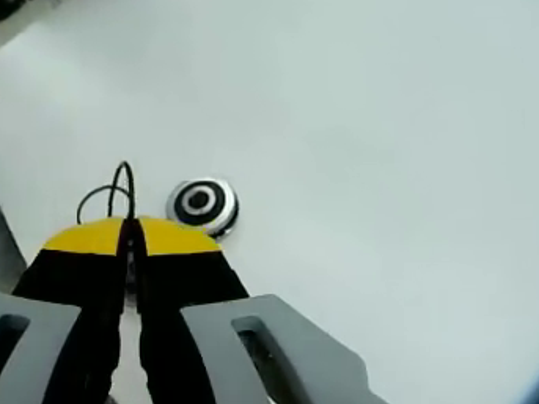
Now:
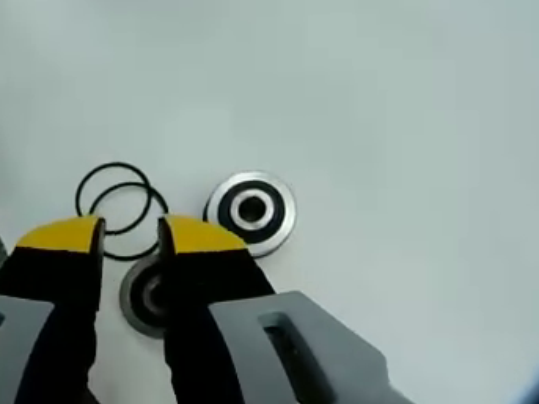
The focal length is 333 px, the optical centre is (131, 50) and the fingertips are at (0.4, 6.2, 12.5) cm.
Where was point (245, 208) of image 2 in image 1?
[194, 199]
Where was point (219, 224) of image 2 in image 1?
[177, 217]
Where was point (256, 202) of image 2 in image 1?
[203, 194]
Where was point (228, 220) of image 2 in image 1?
[180, 210]
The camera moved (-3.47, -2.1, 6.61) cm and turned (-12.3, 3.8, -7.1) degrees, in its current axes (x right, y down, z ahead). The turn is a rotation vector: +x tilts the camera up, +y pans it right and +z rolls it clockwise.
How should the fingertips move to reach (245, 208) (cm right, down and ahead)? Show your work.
Match in image 1: (194, 199)
Lens distortion: too large to triangulate
Estimated depth ≈ 13.4 cm
Right of the camera ≈ 5.2 cm
Down from the camera ≈ 7.2 cm
Offset = (right, down, depth) - fingertips = (5.2, 7.2, 13.4) - (0.4, 6.2, 12.5) = (4.8, 1.0, 0.9) cm
Would closing now pinch that exact spot? maybe
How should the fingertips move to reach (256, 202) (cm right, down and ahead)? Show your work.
Match in image 1: (203, 194)
Lens distortion: too large to triangulate
Estimated depth ≈ 13.5 cm
Right of the camera ≈ 5.8 cm
Down from the camera ≈ 7.0 cm
Offset = (right, down, depth) - fingertips = (5.8, 7.0, 13.5) - (0.4, 6.2, 12.5) = (5.4, 0.8, 1.0) cm
Would closing now pinch that exact spot? no
